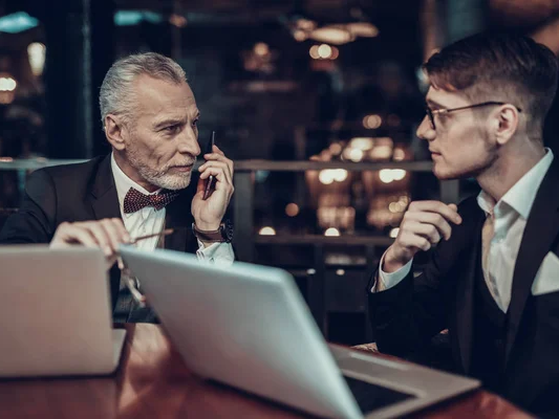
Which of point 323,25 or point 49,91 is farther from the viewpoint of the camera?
point 323,25

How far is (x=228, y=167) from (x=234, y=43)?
9057 millimetres

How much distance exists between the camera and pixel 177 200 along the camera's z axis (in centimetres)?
242

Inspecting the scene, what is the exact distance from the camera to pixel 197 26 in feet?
36.5

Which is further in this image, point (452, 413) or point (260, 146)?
point (260, 146)

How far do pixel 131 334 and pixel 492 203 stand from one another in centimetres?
96

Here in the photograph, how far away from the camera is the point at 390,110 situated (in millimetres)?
9149

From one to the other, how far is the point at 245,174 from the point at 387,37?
8.94m

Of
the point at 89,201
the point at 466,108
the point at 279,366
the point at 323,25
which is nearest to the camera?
the point at 279,366

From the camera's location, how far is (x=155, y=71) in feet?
7.52

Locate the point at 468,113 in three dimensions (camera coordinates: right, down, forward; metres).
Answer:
(0.48, -0.24, 1.70)

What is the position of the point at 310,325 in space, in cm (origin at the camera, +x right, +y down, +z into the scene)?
(4, 14, 84)

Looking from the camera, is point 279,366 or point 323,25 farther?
point 323,25

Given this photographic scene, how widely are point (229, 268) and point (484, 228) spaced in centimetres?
108

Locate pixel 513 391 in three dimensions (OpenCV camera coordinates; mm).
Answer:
(501, 390, 1448)

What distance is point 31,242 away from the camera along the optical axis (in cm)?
201

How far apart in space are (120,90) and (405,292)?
124cm

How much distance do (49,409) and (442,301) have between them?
1134 millimetres

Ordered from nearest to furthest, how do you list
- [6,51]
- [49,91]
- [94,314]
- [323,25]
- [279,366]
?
[279,366] → [94,314] → [49,91] → [323,25] → [6,51]

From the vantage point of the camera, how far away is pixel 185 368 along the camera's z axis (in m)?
1.23

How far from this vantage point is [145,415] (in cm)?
101

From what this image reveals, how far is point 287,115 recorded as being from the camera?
10.7 metres

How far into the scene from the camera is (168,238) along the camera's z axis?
225cm
